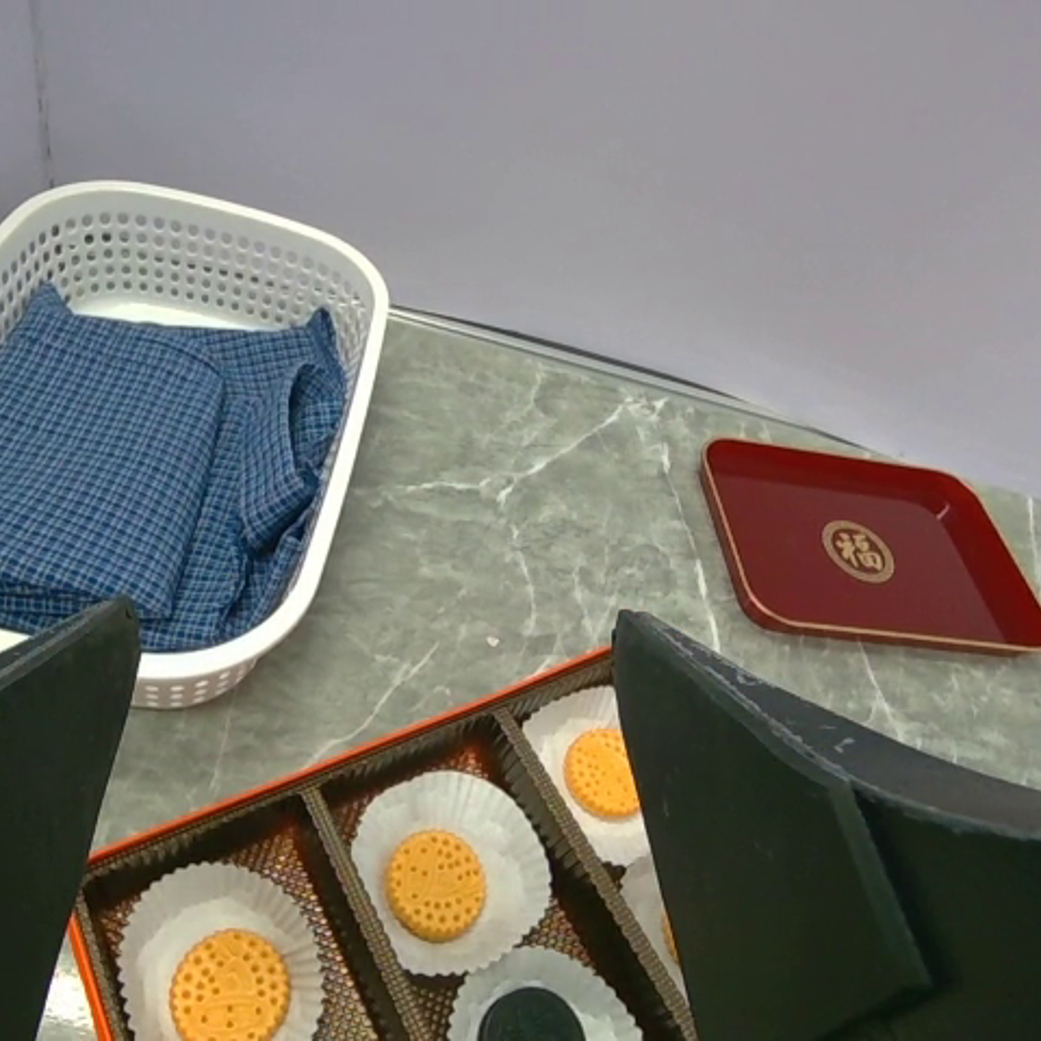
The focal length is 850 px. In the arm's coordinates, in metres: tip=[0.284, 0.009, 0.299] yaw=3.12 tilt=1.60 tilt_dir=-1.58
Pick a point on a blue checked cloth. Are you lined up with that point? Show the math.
Blue checked cloth: pixel (137, 460)
Where the gripper would land if it went straight down: (246, 991)
Error right in the image ≈ -0.098 m
Error up in the image ≈ 0.250 m
Image right, in the arm's axes = (cos(yaw), sin(yaw)) = (cos(3.12), sin(3.12)) = (-1.000, 0.022)
Image up, in the arm's axes = (-sin(yaw), cos(yaw)) = (-0.022, -1.000)
Move = error right × image right + error up × image up = -0.098 × (-1.000, 0.022) + 0.250 × (-0.022, -1.000) = (0.092, -0.252) m
Target = tip + move = (0.284, 0.009) + (0.092, -0.252) = (0.376, -0.243) m
Length of the move = √(0.092² + (-0.252)²) = 0.268 m
Lined up (within 0.02 m)? 0.268 ≥ 0.02, so no
